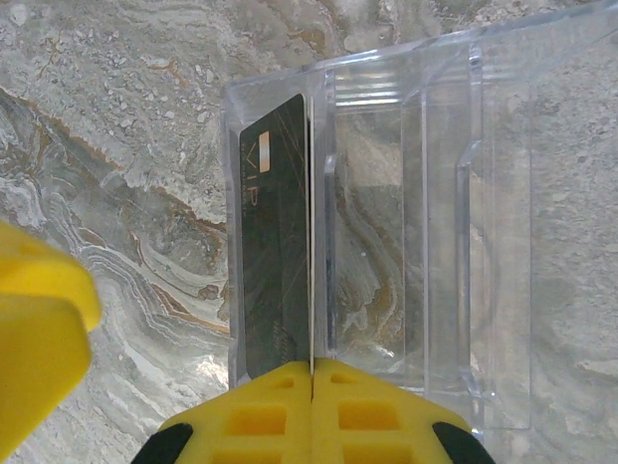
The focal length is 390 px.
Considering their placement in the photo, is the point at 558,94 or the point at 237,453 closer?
the point at 237,453

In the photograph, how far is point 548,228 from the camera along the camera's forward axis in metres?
0.130

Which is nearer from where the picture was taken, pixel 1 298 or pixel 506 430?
pixel 1 298

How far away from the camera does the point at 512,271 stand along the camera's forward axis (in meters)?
0.133

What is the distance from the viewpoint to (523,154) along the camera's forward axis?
13.1 cm

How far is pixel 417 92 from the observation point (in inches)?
5.49

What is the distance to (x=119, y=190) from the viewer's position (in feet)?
0.575

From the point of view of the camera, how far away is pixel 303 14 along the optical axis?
0.150 meters

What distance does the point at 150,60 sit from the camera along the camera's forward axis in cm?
16.9

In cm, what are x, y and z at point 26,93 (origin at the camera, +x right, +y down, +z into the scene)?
(-13.8, -6.8, 18.8)

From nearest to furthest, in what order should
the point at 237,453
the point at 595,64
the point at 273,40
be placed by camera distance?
the point at 237,453, the point at 595,64, the point at 273,40

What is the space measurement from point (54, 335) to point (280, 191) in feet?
0.193

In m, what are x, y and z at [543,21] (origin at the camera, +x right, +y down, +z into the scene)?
(0.078, -0.070, 0.128)

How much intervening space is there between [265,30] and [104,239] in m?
0.116

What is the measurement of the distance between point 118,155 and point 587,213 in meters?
0.186

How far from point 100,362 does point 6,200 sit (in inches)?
3.76

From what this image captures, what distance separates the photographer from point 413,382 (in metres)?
0.144
